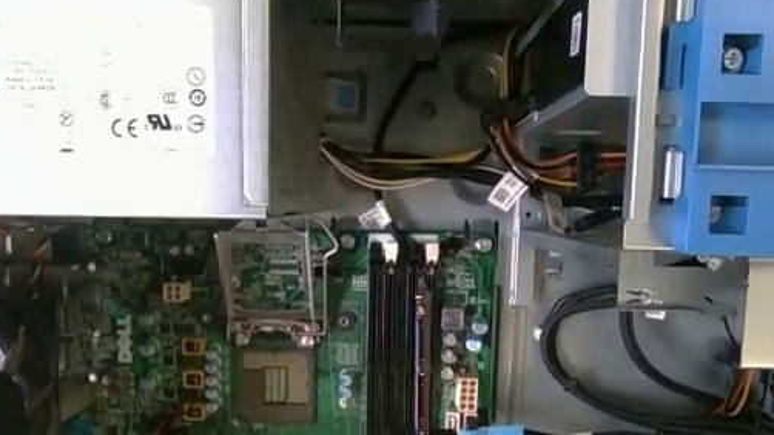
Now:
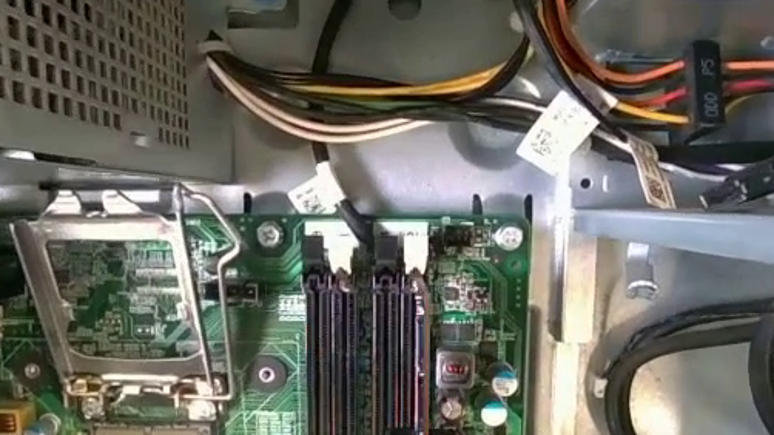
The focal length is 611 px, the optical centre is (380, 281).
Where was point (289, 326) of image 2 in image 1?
[357, 293]
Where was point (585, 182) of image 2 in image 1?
[528, 214]
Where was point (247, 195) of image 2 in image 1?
[333, 217]
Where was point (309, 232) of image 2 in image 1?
[371, 239]
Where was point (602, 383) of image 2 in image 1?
[539, 331]
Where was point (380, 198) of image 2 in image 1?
[410, 220]
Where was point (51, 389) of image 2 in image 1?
[217, 329]
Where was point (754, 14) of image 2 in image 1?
[604, 137]
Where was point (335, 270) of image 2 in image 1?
[387, 261]
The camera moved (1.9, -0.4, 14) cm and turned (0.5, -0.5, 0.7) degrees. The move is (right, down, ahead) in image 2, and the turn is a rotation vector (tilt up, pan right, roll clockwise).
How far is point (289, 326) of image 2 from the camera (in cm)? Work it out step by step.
In image 1: (357, 293)
Lens distortion: small
Corrected for the turn = (357, 293) rotated by (-0.5, 0.5, -0.7) degrees = (363, 299)
Shift in x = 363 - 289 = 74 px
Pixels from centre = 363 - 380 = -17 px
Depth = (focal length × move right - pixels from centre × move ahead) / shift = (611 × 1.9 - (-17) × 14) / 74 = (1160.9 - (-238)) / 74 = 1398.9 / 74 = 18.9 cm
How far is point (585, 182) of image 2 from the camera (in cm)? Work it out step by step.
In image 1: (528, 214)
Lens distortion: small
Corrected for the turn = (528, 214) rotated by (-0.5, 0.5, -0.7) degrees = (533, 217)
Shift in x = 533 - 585 = -52 px
Pixels from centre = 533 - 380 = 153 px
Depth = (focal length × move right - pixels from centre × move ahead) / shift = (611 × 1.9 - 153 × 14) / (-52) = (1160.9 - 2142) / (-52) = -981.1 / (-52) = 18.9 cm
